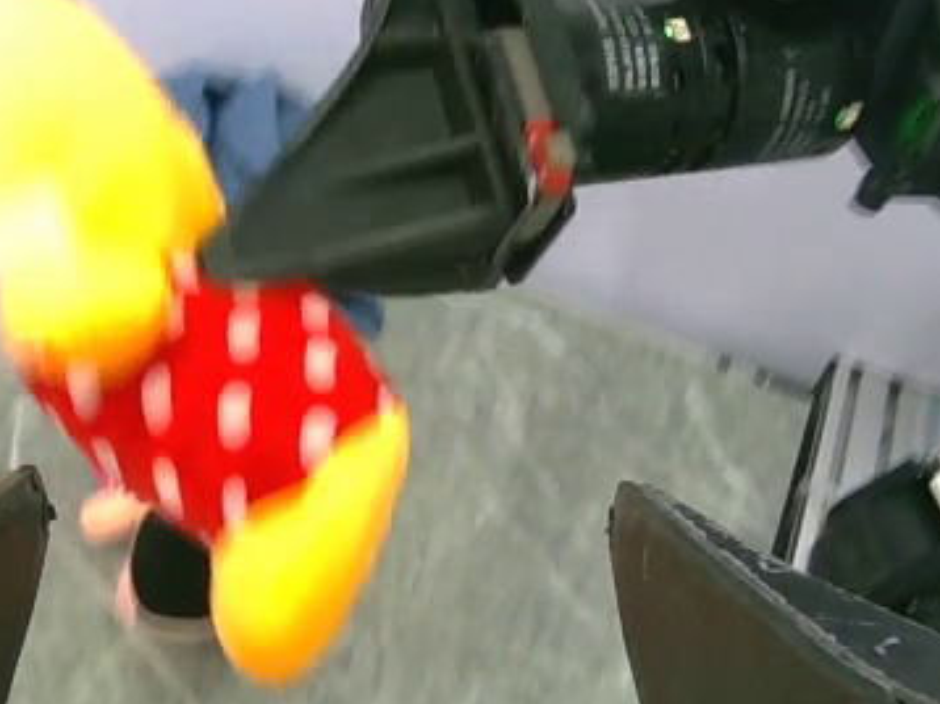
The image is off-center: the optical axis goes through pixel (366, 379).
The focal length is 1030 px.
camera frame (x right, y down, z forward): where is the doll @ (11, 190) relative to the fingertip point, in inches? -2.9, -2.4, 3.3
